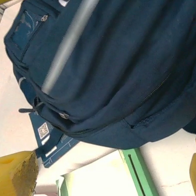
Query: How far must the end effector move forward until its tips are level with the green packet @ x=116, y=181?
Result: Approximately 115 mm.
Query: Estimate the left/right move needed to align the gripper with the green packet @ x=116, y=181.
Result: Just about 6 mm to the right.
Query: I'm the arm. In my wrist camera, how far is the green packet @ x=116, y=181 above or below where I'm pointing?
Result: 158 mm down relative to the gripper axis.
